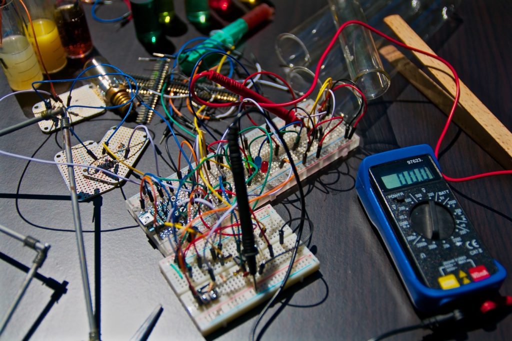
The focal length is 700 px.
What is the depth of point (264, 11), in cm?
69.9
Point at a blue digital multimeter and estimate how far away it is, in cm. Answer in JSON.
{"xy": [425, 227], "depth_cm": 51.7}
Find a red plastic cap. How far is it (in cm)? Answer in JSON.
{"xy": [258, 15], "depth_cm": 69.6}
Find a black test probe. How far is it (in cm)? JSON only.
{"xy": [242, 201], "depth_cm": 46.1}
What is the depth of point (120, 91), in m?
0.62
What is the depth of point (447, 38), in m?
0.70
